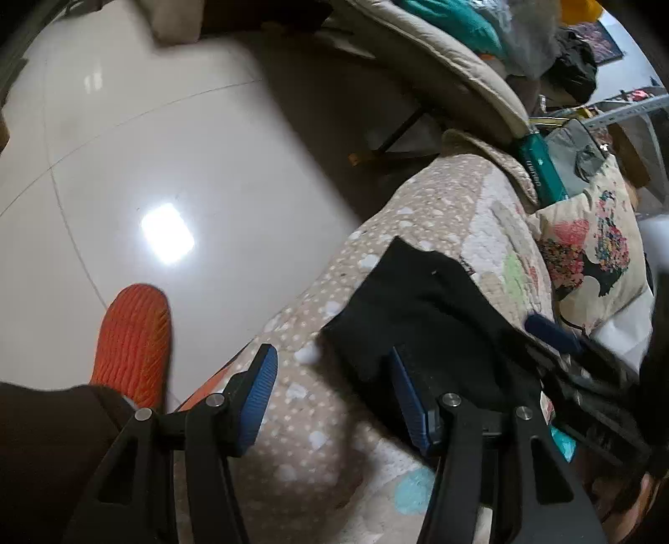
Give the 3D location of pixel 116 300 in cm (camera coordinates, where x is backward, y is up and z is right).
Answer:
(-28.2, -2.8, -32.5)

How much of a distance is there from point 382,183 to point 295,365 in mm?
700

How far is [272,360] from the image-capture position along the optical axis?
0.375 ft

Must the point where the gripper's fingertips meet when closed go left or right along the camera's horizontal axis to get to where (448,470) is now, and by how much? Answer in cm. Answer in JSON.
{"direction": "right", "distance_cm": 2.9}

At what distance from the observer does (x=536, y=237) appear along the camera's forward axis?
15.58 inches

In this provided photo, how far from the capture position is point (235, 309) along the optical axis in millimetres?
437

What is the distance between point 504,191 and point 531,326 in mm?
298

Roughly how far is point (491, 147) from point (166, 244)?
62.2 cm

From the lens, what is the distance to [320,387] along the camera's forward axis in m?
0.149

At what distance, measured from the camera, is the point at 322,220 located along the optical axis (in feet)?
1.916

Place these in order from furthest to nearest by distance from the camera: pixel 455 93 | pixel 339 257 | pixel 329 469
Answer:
pixel 455 93
pixel 339 257
pixel 329 469

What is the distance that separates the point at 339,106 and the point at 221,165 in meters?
0.481

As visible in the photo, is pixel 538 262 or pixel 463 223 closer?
pixel 463 223

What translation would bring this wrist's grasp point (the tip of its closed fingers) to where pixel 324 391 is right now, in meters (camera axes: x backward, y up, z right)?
(-0.017, -0.033, -0.005)

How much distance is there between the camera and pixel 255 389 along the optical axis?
0.285 ft

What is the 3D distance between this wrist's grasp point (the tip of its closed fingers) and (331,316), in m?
0.048

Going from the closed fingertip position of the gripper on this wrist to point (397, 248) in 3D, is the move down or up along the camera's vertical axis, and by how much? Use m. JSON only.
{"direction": "up", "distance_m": 0.059}

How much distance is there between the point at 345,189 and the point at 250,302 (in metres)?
0.384

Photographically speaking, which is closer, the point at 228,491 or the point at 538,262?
the point at 228,491

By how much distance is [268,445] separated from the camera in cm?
12.2

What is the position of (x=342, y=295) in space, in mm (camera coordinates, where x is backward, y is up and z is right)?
(-188, -10, 6)

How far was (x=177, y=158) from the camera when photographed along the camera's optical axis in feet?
1.347

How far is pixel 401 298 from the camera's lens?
0.165 metres

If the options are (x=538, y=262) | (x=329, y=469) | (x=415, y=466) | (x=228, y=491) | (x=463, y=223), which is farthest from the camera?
(x=538, y=262)

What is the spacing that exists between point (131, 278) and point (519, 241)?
2.111ft

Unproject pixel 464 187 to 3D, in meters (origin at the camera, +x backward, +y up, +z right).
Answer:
(-0.302, 0.129, 0.178)

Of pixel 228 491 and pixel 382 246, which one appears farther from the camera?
pixel 382 246
